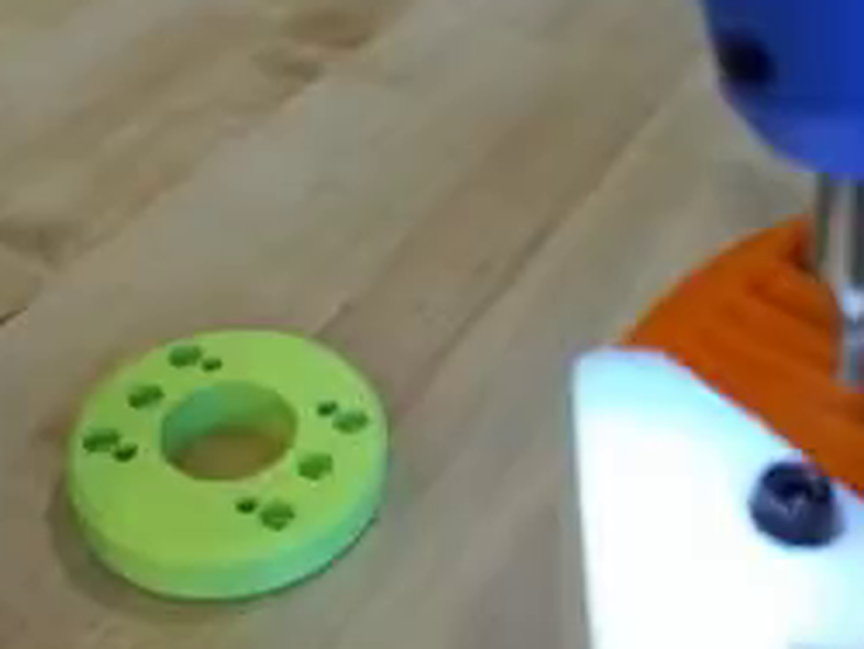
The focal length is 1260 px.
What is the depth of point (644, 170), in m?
0.509
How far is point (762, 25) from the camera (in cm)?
10.0
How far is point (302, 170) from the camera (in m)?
0.495
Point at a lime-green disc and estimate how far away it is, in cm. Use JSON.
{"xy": [229, 433], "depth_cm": 37.5}
